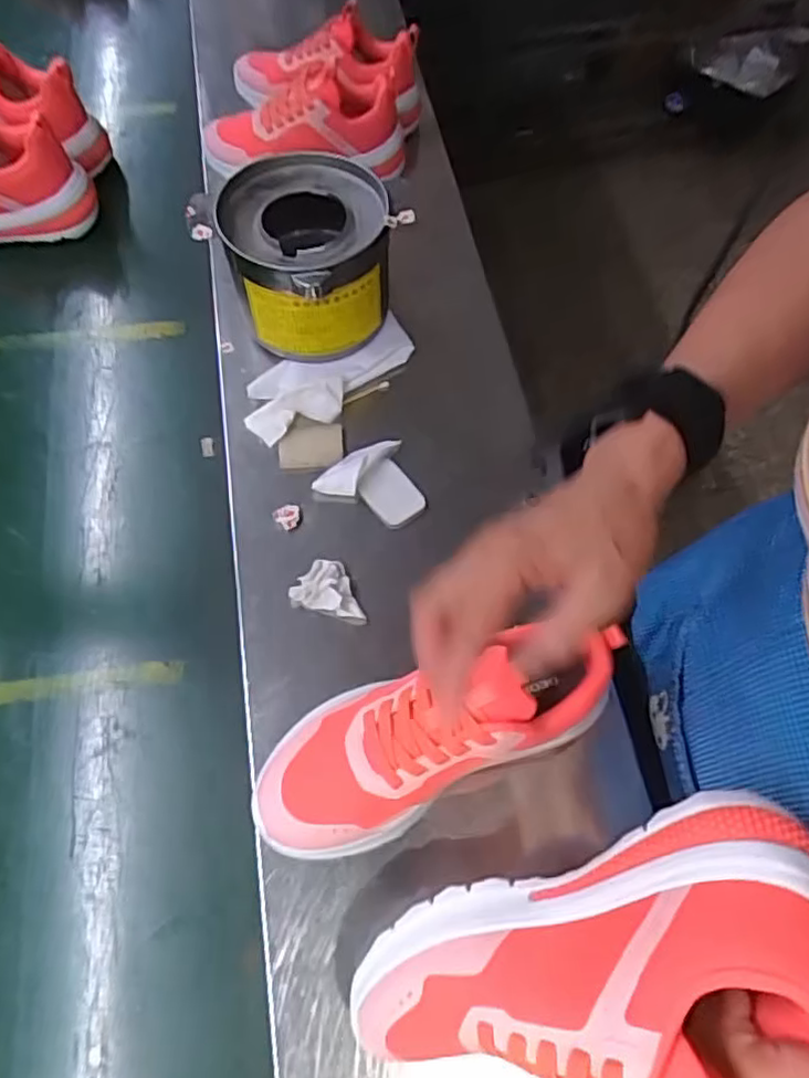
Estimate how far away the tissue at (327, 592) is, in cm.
54.1
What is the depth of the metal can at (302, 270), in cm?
61.9
